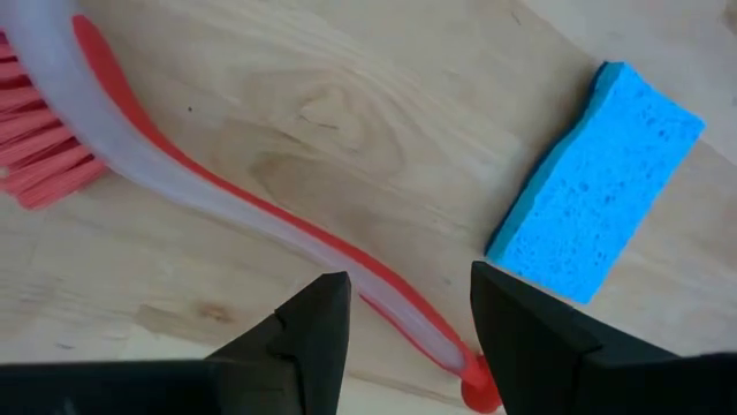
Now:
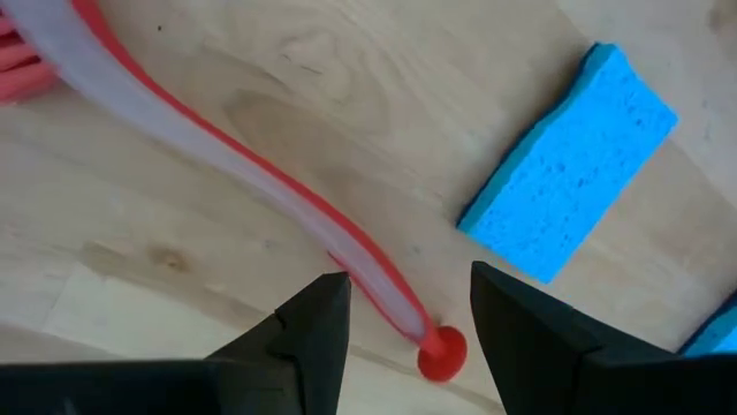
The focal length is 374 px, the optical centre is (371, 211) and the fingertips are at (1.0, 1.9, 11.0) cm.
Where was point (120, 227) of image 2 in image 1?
[169, 288]
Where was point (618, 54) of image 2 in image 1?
[629, 71]
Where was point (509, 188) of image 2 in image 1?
[534, 213]
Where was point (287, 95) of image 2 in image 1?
[306, 151]
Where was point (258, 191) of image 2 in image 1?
[289, 244]
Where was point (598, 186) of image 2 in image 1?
[626, 200]
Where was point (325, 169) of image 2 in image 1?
[348, 214]
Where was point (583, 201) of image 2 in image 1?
[612, 217]
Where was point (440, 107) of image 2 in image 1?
[454, 143]
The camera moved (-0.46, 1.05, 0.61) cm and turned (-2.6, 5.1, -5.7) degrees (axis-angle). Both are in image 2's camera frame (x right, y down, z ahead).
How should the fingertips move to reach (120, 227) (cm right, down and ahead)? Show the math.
In image 1: (169, 288)
Lens distortion: small
Corrected for the turn = (169, 288) rotated by (2.6, -5.1, 5.7) degrees = (119, 251)
Parallax in y = 251 - 227 = 24 px
Pixels from centre = 251 - 211 = 40 px
Depth = (focal length * move down - pixels from centre * move ahead) / parallax = (374 * 1.05 - 40 * 0.61) / 24 = (392.7 - 24.4) / 24 = 368.3 / 24 = 15.3 cm
Right of the camera: about -10.4 cm
Down from the camera: about 0.7 cm
Offset = (right, down, depth) - fingertips = (-10.4, 0.7, 15.3) - (1.0, 1.9, 11.0) = (-11.4, -1.2, 4.3) cm
Between the fingers? no
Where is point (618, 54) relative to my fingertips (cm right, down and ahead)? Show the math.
In image 1: (629, 71)
Lens distortion: small
Corrected for the turn = (629, 71) rotated by (2.6, -5.1, 5.7) degrees = (599, 84)
Parallax in y = 84 - 54 = 30 px
Pixels from centre = 84 - 211 = -127 px
Depth = (focal length * move down - pixels from centre * move ahead) / parallax = (374 * 1.05 - (-127) * 0.61) / 30 = (392.7 - (-77.47)) / 30 = 470.17 / 30 = 15.7 cm
Right of the camera = (x - centre x) * depth / focal length = (618 - 371) * 15.7 / 374 = 10.4 cm
Down from the camera = (y - centre y) * depth / focal length = (54 - 211) * 15.7 / 374 = -6.6 cm
Offset = (right, down, depth) - fingertips = (10.4, -6.6, 15.7) - (1.0, 1.9, 11.0) = (9.4, -8.5, 4.7) cm
Between the fingers? no
